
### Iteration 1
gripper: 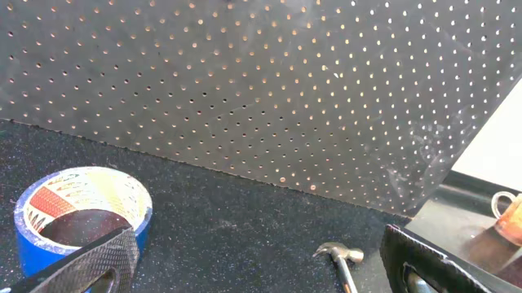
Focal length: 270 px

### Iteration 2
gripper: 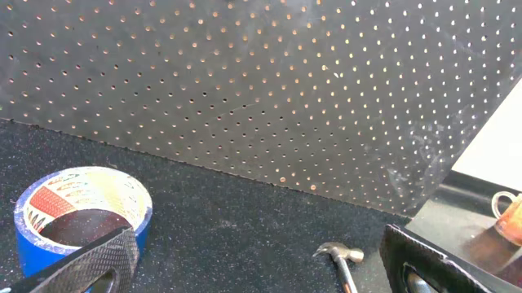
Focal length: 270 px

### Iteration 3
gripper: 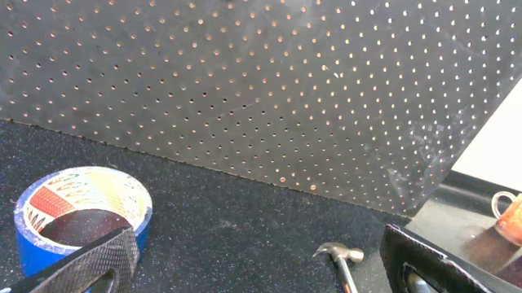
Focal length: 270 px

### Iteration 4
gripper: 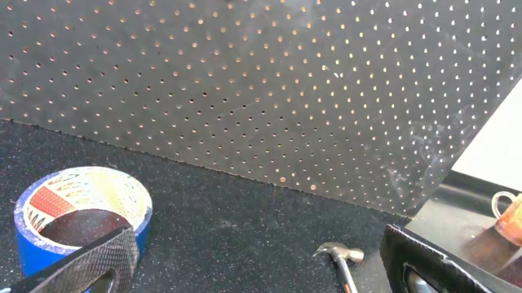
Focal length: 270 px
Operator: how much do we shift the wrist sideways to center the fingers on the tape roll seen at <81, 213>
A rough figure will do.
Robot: left by 17 centimetres
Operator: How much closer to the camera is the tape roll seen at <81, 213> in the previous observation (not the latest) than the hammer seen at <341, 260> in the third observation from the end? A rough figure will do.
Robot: 5 centimetres
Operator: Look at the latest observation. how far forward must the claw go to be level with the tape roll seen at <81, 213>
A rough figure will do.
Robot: approximately 11 centimetres
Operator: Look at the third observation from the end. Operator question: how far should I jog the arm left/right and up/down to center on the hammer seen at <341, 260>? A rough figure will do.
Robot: right by 9 centimetres / down by 18 centimetres
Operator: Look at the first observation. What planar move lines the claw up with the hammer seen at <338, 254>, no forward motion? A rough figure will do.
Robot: right by 9 centimetres / down by 18 centimetres
